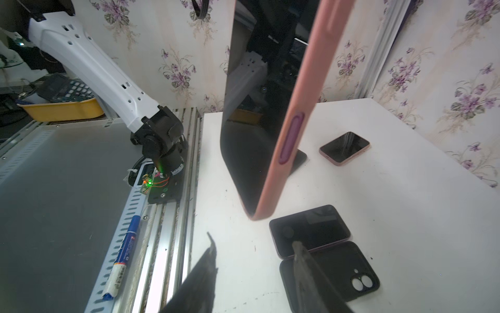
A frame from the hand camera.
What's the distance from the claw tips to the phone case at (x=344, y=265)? It measures 28.9 cm.
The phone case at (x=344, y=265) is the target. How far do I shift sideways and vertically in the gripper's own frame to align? The gripper should go 15.8 cm to the right and 20.5 cm down.
